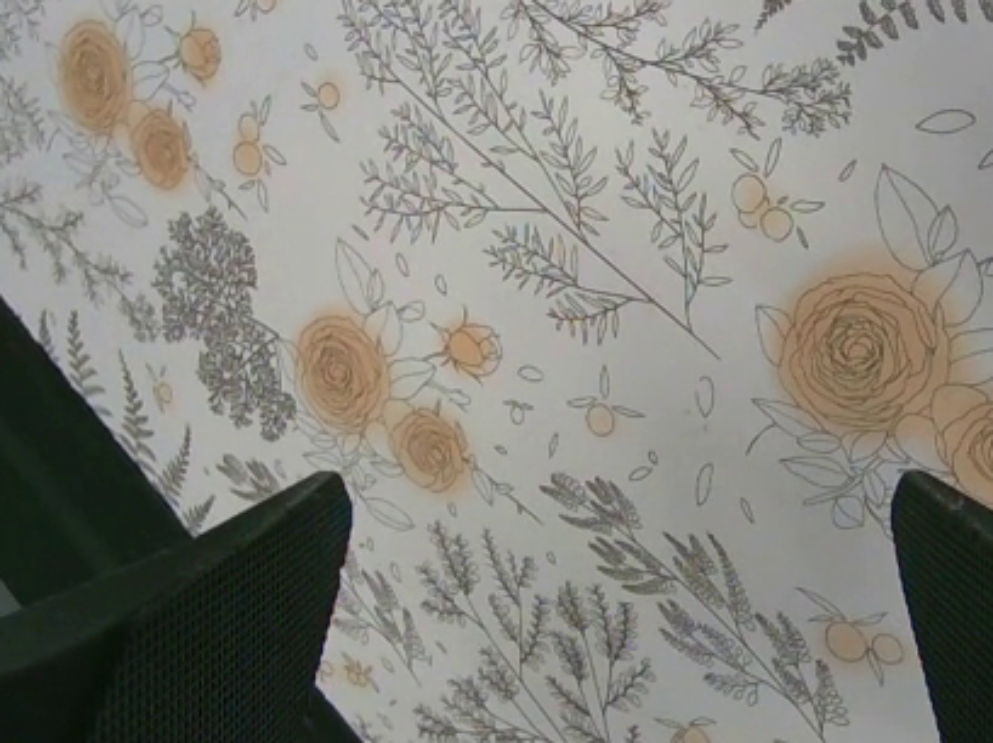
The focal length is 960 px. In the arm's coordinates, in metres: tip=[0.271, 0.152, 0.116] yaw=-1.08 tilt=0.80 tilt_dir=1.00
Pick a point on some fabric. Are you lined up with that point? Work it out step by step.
Fabric: pixel (613, 166)
Where the gripper would land if it went straight down: (811, 375)
Offset right in the image ≈ -0.056 m
Offset up in the image ≈ 0.053 m
Image right, in the arm's axes = (cos(yaw), sin(yaw)) = (cos(-1.08), sin(-1.08)) = (0.471, -0.882)
Image up, in the arm's axes = (-sin(yaw), cos(yaw)) = (0.882, 0.471)
Move = offset right · image right + offset up · image up = -0.056 · (0.471, -0.882) + 0.053 · (0.882, 0.471) = (0.020, 0.074) m
Target = tip + move = (0.271, 0.152) + (0.020, 0.074) = (0.291, 0.226) m
Length of the move = √(0.020² + 0.074²) = 0.077 m
Lined up (within 0.02 m)? 0.077 ≥ 0.02, so no
